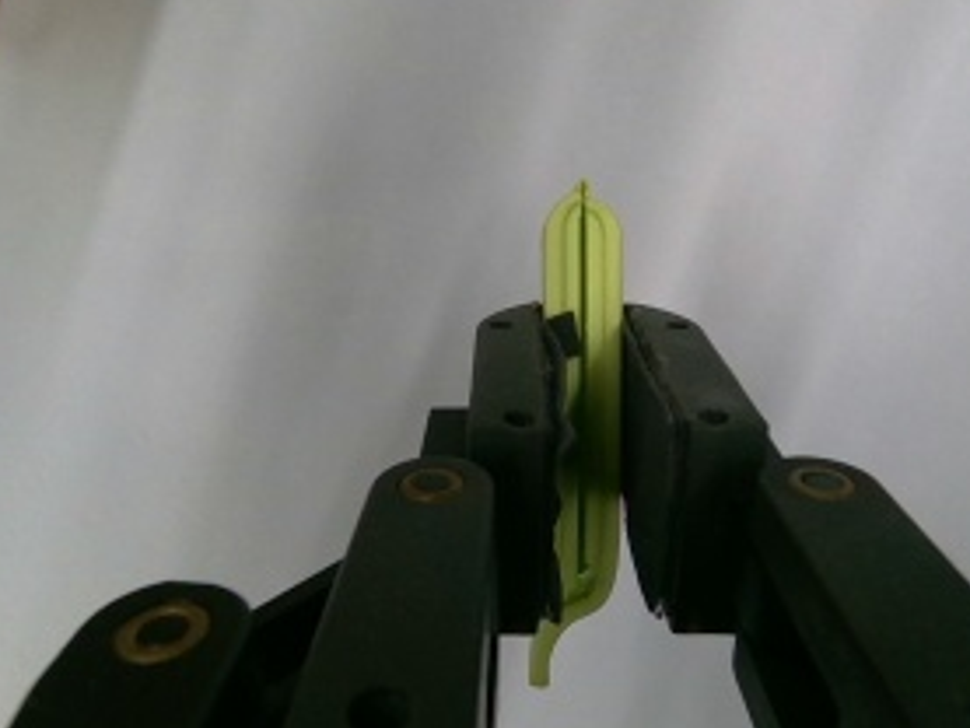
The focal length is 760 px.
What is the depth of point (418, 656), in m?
0.052
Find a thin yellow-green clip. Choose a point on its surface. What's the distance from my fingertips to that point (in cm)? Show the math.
Where the fingertips would meet: pixel (600, 384), depth ≈ 11.2 cm
Thin yellow-green clip: pixel (583, 407), depth ≈ 10.0 cm
Ahead = object depth - fingertip depth = 10.0 - 11.2 = -1.2 cm
Right of the fingertips ≈ -0.3 cm
Down from the fingertips ≈ 0.3 cm
Total distance = √(ahead² + right² + down²) = √((-1.2)² + (-0.3)² + 0.3²) = 1.3 cm
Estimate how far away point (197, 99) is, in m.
0.164
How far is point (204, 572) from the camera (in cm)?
17.2
